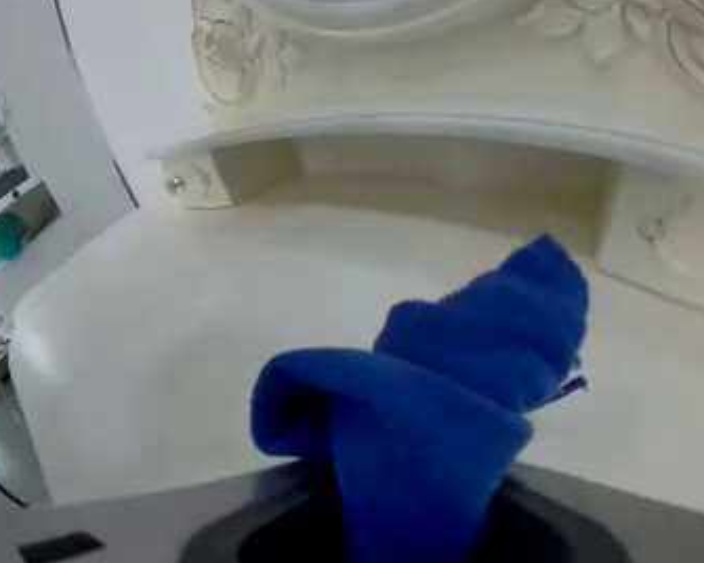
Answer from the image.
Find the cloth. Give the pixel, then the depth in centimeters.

<442, 389>, 6.9 centimeters

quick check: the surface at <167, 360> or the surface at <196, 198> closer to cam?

The surface at <167, 360>

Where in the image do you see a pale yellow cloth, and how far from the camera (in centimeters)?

Not in the image

